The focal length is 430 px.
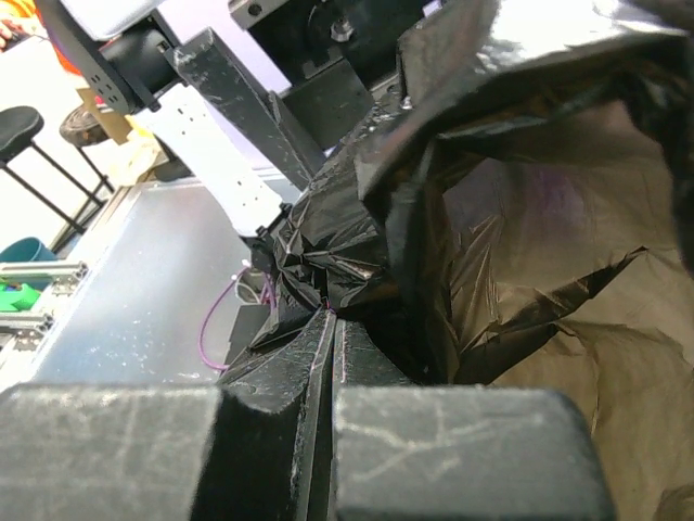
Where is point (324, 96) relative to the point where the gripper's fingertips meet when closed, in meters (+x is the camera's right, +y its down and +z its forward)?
(-0.010, -0.102, 0.070)

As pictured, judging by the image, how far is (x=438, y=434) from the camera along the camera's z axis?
3.1 centimetres

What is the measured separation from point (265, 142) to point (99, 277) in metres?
0.782

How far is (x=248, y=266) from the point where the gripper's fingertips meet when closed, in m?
0.615

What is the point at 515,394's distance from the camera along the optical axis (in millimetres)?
33

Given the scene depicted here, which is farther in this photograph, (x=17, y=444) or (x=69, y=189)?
(x=69, y=189)

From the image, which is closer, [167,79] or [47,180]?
[167,79]

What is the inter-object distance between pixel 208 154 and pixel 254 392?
1.589 ft

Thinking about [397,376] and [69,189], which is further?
[69,189]

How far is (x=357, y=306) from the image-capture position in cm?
12.5

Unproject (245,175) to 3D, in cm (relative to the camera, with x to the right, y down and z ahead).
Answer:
(-13.8, -10.4, 53.7)

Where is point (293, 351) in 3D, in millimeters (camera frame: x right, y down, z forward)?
(-14, 21, 97)

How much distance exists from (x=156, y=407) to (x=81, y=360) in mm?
813

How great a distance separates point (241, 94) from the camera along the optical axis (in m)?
0.187

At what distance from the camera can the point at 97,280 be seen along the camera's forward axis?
2.693 feet

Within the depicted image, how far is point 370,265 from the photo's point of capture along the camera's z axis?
0.127 meters

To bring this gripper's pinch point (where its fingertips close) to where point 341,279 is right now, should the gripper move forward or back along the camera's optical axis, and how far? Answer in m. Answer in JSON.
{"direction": "back", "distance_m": 0.018}

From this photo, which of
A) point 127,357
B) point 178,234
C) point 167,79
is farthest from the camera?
point 178,234

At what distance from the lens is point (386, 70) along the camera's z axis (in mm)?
225

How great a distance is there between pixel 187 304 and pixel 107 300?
18.0cm

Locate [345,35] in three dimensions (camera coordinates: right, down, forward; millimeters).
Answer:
(-5, -107, 204)

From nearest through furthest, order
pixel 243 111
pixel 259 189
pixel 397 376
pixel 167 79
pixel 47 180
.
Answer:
1. pixel 397 376
2. pixel 243 111
3. pixel 167 79
4. pixel 259 189
5. pixel 47 180

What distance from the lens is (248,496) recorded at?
0.138 ft

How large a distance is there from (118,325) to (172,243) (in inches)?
7.27

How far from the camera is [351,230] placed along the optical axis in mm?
129

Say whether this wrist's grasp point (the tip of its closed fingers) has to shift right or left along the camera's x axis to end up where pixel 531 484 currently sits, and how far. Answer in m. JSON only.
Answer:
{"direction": "right", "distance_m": 0.017}

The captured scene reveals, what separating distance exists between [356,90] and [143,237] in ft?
2.573
